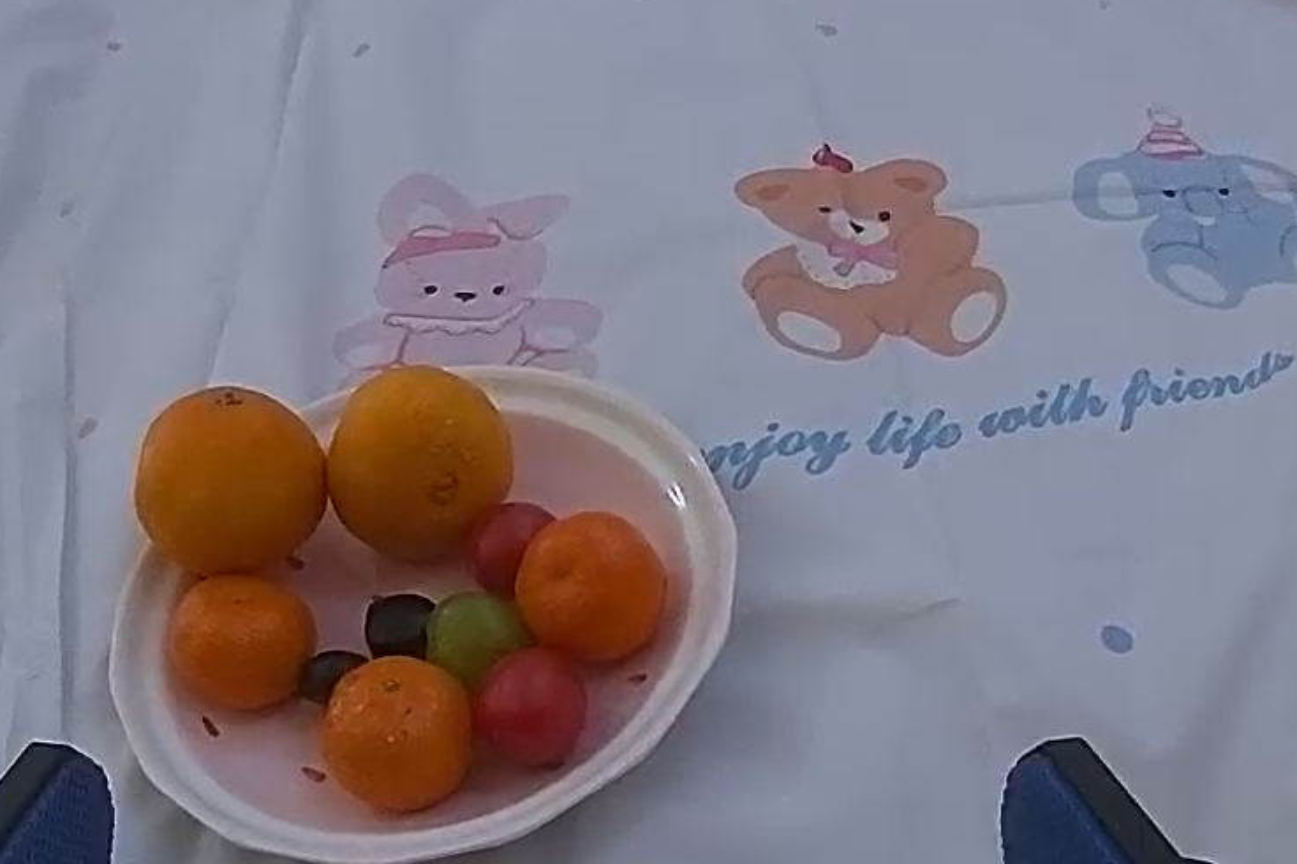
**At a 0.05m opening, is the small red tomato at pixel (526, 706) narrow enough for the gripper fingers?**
Yes

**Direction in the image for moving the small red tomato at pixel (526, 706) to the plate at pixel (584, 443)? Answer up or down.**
Up

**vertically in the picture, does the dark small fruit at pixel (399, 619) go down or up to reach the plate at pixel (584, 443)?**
Up

